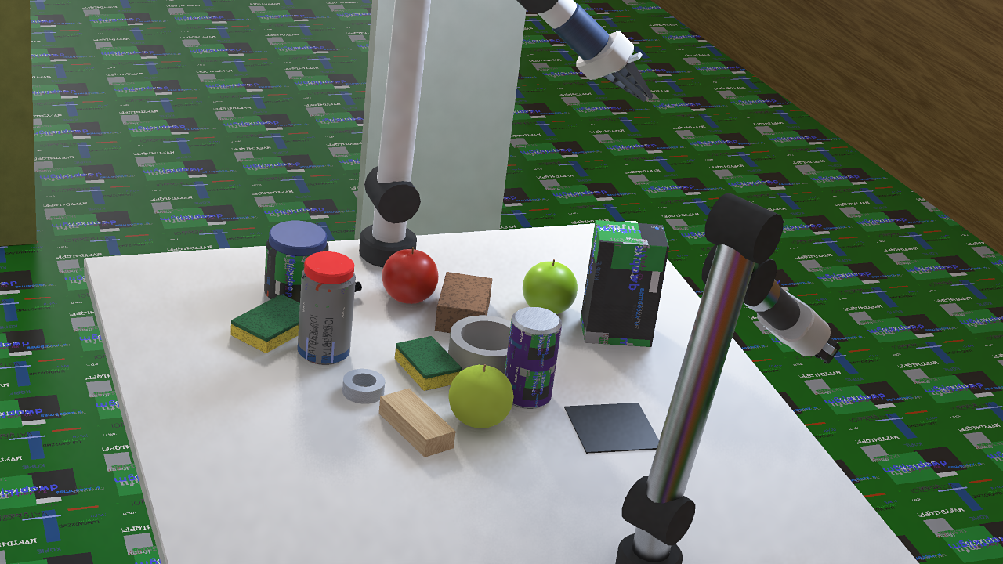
Euclidean pixel (387, 409)–the tile at (612, 428) - 0.30 m
the box at (461, 299) distance from lens - 2.42 m
less depth (pixel (811, 365) vs pixel (479, 349)) - pixel (479, 349)
pixel (556, 267) camera depth - 2.47 m
depth at the tile at (612, 428) - 2.26 m
distance between the block at (417, 422) and the box at (461, 299) - 0.30 m
straight-line distance pixel (811, 365) to pixel (436, 229) - 0.97 m
farther-by pixel (436, 229) vs pixel (377, 545) - 2.25 m
